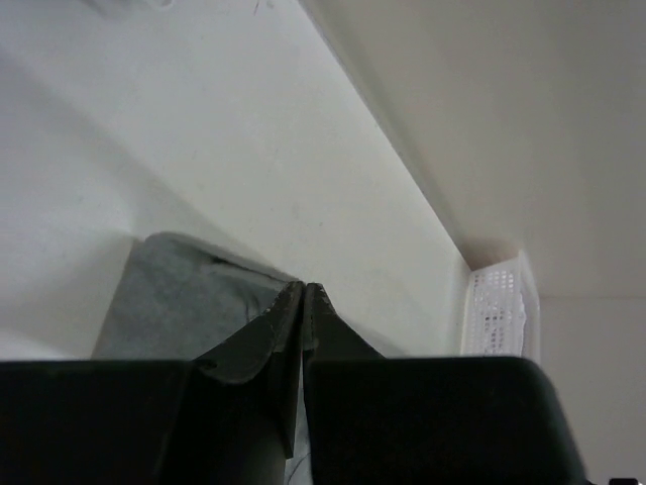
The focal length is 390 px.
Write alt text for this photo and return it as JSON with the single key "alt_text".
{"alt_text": "Dim view past a dark gripper toward grey fabric on a pale surface, with a white perforated basket at the right"}
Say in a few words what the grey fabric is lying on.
A pale, smooth surface.
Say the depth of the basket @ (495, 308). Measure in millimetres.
742
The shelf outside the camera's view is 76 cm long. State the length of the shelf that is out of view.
The shelf is 76 cm long.
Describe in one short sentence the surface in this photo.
The surface is plain, smooth and whitish, with soft shadows across it.
